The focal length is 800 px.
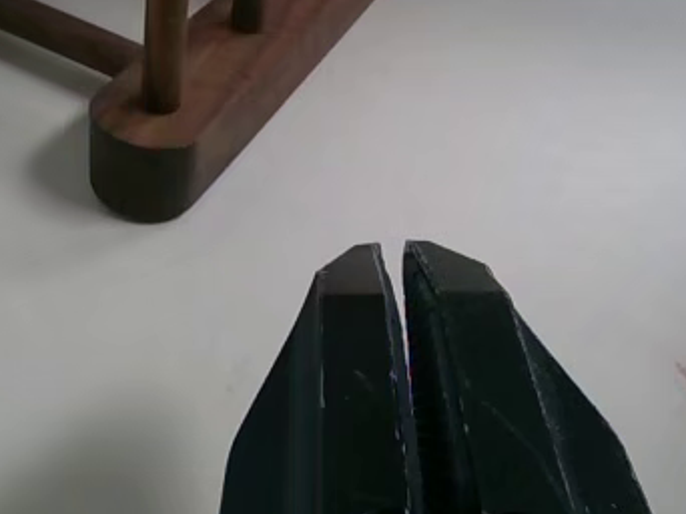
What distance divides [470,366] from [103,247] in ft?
0.321

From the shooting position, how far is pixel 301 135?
0.189 m

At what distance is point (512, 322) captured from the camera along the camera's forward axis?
80 millimetres

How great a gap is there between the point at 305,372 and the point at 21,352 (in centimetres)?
7.9

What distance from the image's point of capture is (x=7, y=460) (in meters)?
0.119

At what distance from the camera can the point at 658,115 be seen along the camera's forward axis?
23.1 centimetres

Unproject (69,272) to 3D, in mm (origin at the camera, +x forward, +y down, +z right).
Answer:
(146, 3, -51)

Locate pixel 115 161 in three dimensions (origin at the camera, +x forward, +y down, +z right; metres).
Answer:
(0.149, -0.018, -0.043)

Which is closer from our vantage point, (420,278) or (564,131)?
(420,278)

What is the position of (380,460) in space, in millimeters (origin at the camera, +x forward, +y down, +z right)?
(62, 16, 3)

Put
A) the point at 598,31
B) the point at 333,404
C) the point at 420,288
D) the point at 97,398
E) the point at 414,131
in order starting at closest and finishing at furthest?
the point at 333,404 → the point at 420,288 → the point at 97,398 → the point at 414,131 → the point at 598,31

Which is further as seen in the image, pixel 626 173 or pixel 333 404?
pixel 626 173

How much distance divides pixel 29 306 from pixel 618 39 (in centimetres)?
20.7

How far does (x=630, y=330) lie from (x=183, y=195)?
97 millimetres

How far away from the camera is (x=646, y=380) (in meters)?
0.160

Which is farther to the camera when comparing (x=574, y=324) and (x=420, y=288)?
(x=574, y=324)

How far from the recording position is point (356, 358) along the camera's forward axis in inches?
2.83

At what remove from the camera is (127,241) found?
0.154 m

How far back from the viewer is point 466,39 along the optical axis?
9.39 inches

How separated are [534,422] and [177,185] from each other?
0.102 m

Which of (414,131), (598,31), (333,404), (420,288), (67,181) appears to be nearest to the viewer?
(333,404)

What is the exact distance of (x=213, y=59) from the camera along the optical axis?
0.169m

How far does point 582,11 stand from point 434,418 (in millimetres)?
231
